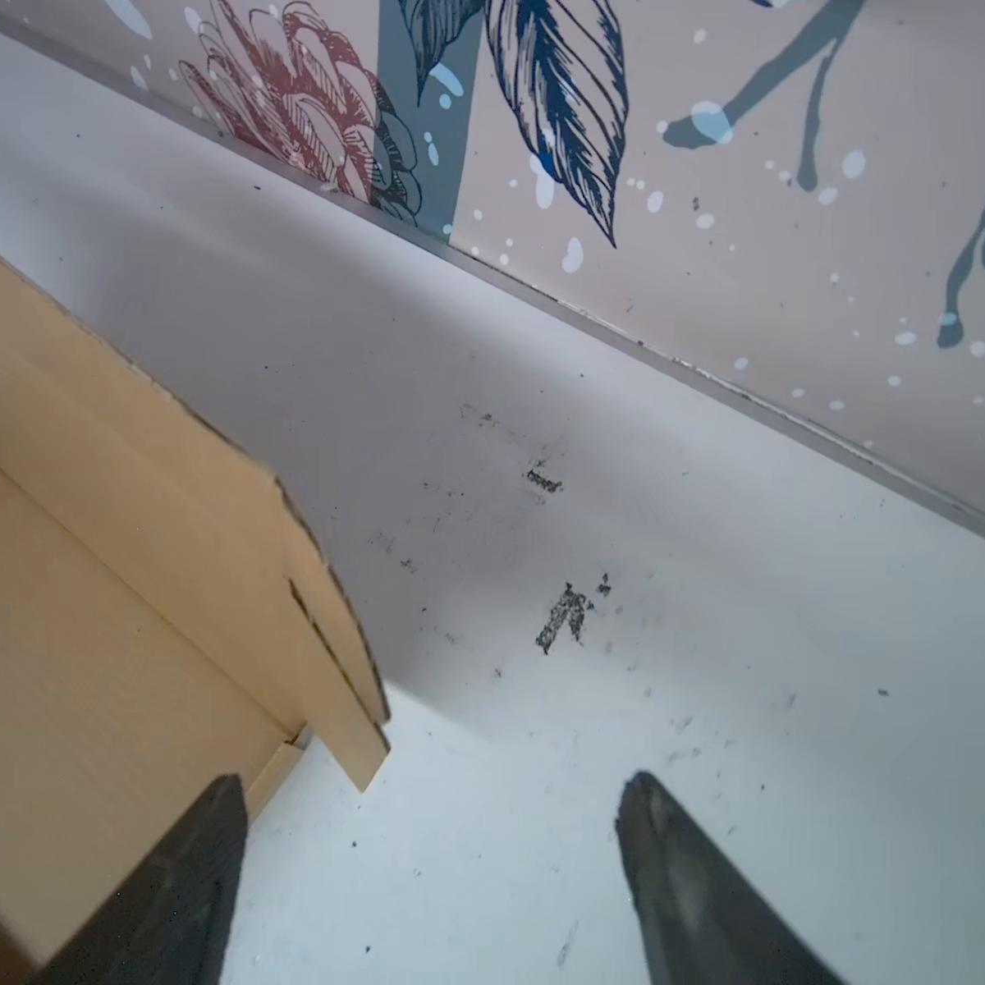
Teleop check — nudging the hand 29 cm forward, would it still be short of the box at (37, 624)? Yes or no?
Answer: no
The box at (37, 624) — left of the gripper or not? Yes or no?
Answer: yes
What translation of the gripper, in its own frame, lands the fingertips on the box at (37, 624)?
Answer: 23.5 cm to the left, then 12.4 cm down, then 19.2 cm forward
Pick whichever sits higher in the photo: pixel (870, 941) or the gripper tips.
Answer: the gripper tips
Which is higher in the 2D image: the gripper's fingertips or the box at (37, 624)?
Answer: the box at (37, 624)
